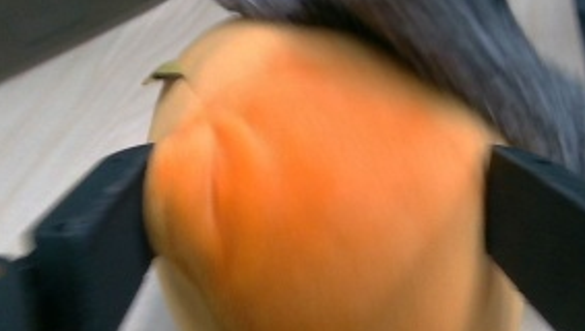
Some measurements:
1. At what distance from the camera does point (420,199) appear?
Its depth is about 8.6 centimetres.
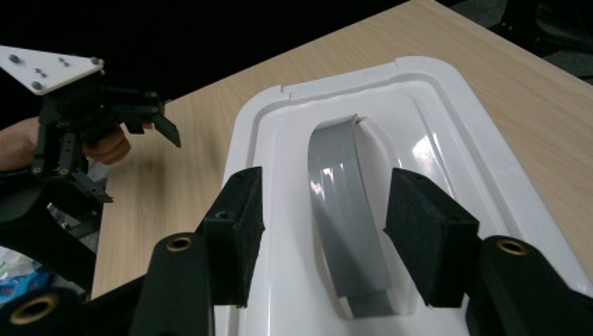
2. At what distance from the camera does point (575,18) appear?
Its depth is about 128.0 centimetres.
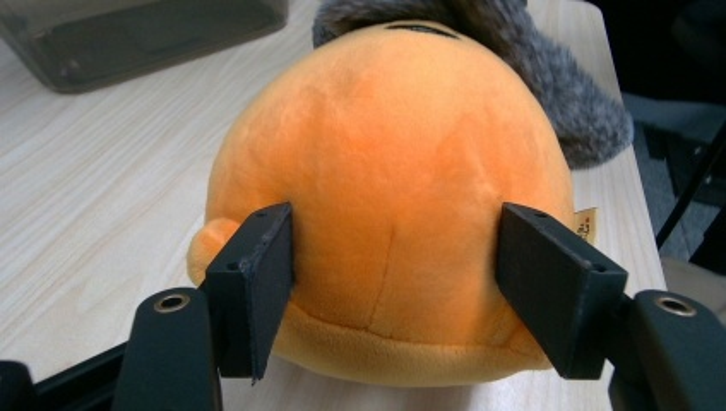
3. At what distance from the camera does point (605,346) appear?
Its depth is about 6.6 centimetres.
